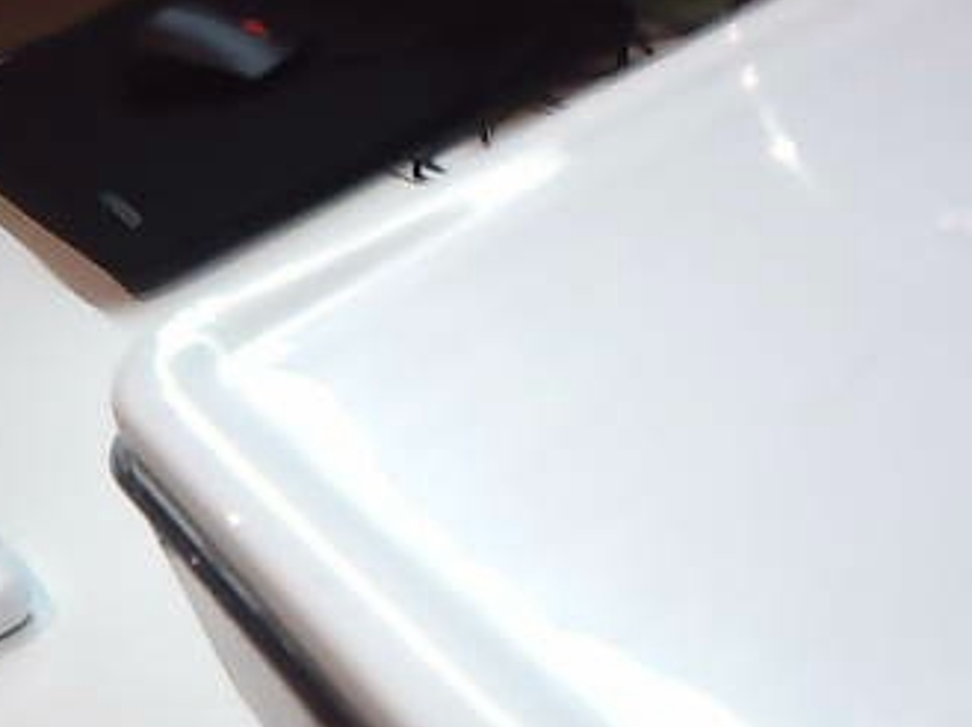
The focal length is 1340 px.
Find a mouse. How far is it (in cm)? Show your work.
Location: (193, 48)
Opposite edges: (214, 88), (220, 6)
Apparent size = √((220 − 214)² + (88 − 6)²) = 82 px
Physical size ≈ 4.1 cm
Depth = focal length × physical size ÷ apparent size = 1340 × 4.1 ÷ 82 = 67.0 cm
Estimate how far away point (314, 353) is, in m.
0.160
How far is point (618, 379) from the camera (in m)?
0.139
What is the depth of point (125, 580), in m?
0.414
